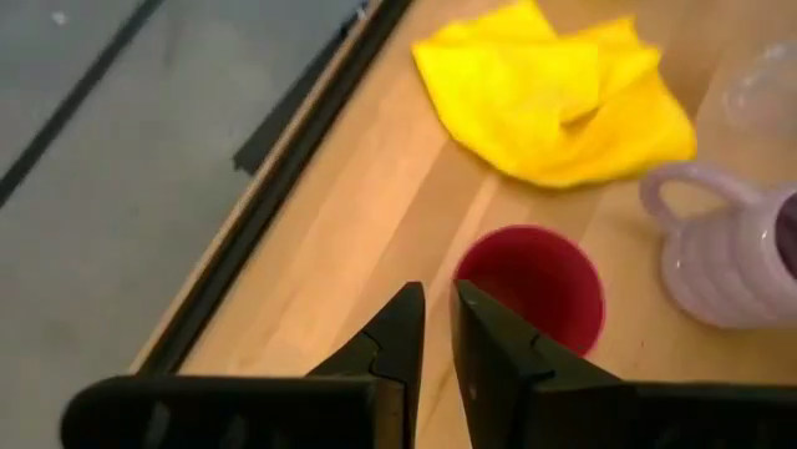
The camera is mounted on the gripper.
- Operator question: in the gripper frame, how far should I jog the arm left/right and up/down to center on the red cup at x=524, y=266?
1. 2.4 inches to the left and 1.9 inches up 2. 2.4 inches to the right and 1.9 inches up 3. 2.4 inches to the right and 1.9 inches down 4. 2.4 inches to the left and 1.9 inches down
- 3.
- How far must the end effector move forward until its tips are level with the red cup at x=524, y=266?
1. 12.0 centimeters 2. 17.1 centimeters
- 1.
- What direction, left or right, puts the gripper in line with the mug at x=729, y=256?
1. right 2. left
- 1.
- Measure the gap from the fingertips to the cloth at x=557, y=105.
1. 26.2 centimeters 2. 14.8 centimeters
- 1.
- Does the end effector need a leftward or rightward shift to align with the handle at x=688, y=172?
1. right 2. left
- 1.
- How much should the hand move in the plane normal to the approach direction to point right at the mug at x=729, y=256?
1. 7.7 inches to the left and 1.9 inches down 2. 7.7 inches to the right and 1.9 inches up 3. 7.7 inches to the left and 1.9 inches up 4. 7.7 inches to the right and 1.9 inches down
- 4.
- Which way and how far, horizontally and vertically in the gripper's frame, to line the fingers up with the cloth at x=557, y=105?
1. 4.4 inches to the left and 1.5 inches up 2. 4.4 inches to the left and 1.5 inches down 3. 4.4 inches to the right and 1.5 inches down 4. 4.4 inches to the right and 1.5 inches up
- 4.
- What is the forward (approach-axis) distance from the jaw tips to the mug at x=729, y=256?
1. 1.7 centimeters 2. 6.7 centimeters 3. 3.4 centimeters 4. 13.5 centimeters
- 4.
